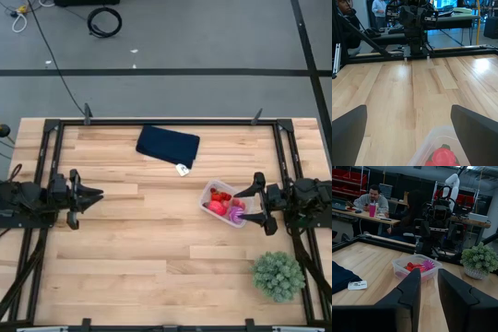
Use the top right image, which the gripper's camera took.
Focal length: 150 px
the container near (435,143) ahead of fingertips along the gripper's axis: 8 cm
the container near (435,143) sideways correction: right by 5 cm
